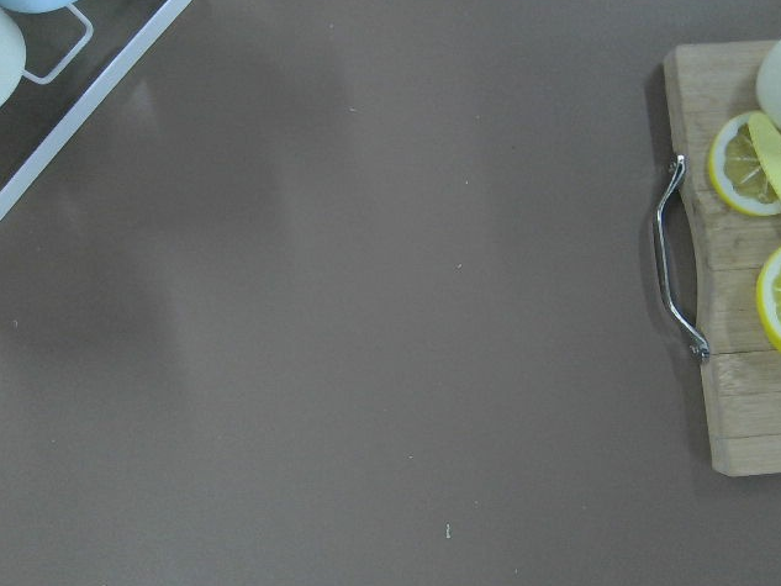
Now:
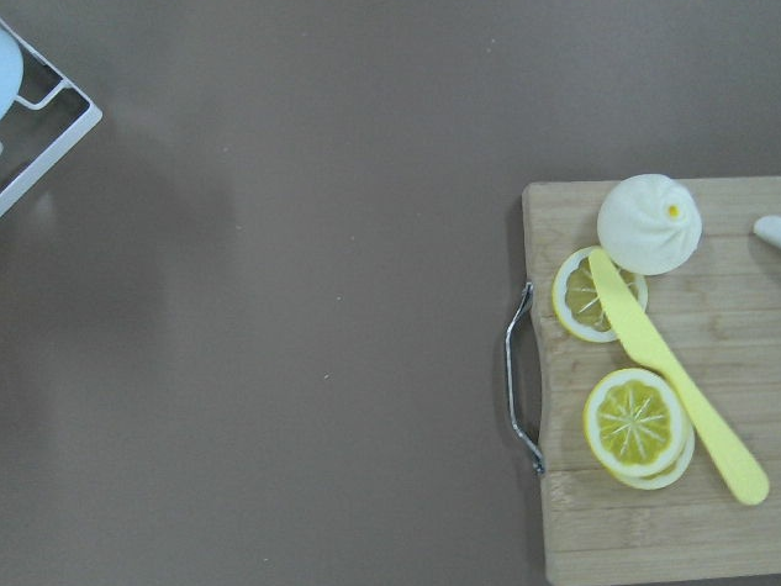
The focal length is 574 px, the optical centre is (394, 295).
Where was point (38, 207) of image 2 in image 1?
[134, 97]
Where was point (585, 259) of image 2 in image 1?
[744, 126]
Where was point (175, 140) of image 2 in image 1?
[277, 17]
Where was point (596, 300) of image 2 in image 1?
[759, 169]
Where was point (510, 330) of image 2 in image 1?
[661, 207]
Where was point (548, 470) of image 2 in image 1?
[714, 354]
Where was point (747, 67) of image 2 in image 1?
out of view
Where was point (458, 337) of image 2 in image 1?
[602, 219]
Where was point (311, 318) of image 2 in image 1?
[440, 205]
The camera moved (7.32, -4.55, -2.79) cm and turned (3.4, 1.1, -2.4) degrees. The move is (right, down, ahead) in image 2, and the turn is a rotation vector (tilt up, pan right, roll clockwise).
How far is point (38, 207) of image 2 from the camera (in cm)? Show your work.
In image 1: (134, 97)
Lens distortion: small
Corrected for the turn = (134, 97) rotated by (-3.4, -1.1, 2.4) degrees = (133, 122)
Parallax in x = 133 - 38 = 95 px
Pixels from centre = 133 - 394 = -261 px
Depth = (focal length · move right - pixels from centre · move ahead) / parallax = (574 · 7.32 - (-261) · (-2.79)) / 95 = (4201.68 - 728.19) / 95 = 3473.49 / 95 = 36.6 cm
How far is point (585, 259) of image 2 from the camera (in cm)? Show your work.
In image 1: (744, 126)
Lens distortion: small
Corrected for the turn = (744, 126) rotated by (-3.4, -1.1, 2.4) degrees = (730, 178)
Parallax in x = 730 - 585 = 145 px
Pixels from centre = 730 - 394 = 336 px
Depth = (focal length · move right - pixels from centre · move ahead) / parallax = (574 · 7.32 - 336 · (-2.79)) / 145 = (4201.68 - (-937.44)) / 145 = 5139.12 / 145 = 35.4 cm
